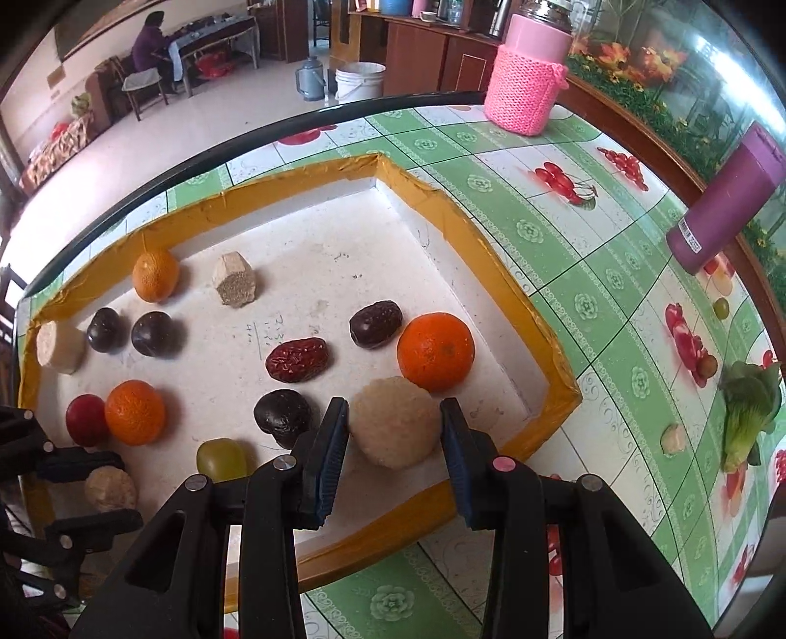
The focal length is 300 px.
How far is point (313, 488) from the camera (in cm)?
7.0
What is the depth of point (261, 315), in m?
0.15
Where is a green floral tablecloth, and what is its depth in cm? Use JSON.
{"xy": [565, 246], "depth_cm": 19.6}
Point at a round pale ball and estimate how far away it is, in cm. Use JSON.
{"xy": [395, 427], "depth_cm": 10.4}
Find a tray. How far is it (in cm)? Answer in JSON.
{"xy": [491, 255], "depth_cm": 12.6}
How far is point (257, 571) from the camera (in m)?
0.04
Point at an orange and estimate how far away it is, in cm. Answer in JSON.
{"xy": [435, 351], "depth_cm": 12.2}
